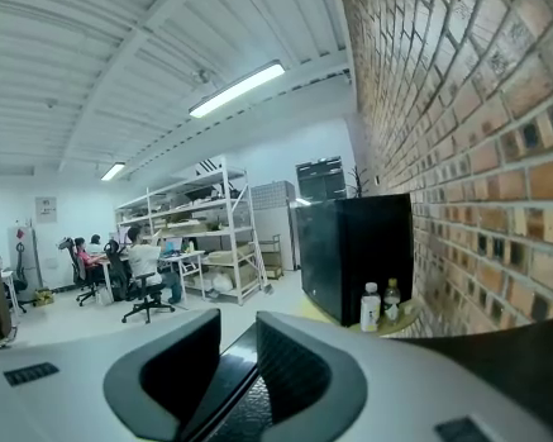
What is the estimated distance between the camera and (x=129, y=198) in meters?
3.869

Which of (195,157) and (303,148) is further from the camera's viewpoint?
(303,148)

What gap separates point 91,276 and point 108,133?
2.629m

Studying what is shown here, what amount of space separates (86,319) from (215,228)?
7.930ft

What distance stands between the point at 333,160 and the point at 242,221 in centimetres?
215.5

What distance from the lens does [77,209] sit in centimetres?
277.1

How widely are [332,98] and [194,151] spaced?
257.8cm

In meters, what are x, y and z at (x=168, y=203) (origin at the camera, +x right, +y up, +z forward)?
(-2.026, 0.339, 3.218)

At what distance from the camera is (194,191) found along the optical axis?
3.402 metres

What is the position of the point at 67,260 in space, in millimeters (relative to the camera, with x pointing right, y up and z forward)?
(-4314, -898, 2492)

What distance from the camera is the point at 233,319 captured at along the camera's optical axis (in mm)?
2110

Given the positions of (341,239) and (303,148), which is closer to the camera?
(341,239)

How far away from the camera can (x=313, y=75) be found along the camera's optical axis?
2069 millimetres

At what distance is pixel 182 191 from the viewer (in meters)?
3.336

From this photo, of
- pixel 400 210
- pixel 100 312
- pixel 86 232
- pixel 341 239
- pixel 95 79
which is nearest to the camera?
pixel 341 239

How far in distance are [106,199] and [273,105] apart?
13.915 ft

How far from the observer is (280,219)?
3.828 meters

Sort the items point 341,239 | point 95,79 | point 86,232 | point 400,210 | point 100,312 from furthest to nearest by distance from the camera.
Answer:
point 86,232 > point 100,312 > point 95,79 > point 400,210 > point 341,239

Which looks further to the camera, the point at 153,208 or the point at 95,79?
the point at 153,208

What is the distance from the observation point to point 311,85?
2.419m

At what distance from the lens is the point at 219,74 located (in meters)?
1.899

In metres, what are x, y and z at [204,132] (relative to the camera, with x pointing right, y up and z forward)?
(-1.305, 1.687, 3.194)

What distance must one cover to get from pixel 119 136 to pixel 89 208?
1968mm
